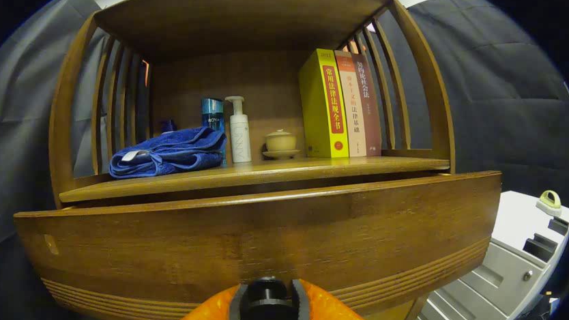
1. From where this photo was taken, how far away is the point at (168, 88)?
572 mm
2. Which would the camera see as farther away: the point at (367, 240) or the point at (247, 181)?
the point at (247, 181)
3. Give the depth of the point at (345, 126) relative to the camera.
451 mm
4. Can you measure the point at (415, 278) to the point at (190, 166)?
333 mm
5. Give the depth of the point at (174, 245) relative to the camera.
130 mm
6. how far is the point at (174, 245) from the point at (247, 181) in real life
105 mm
7. From the camera, how far is the point at (190, 166)?
318 mm
8. Tell me how far into the scene the point at (415, 278) sits, measured from the camera.
151 mm
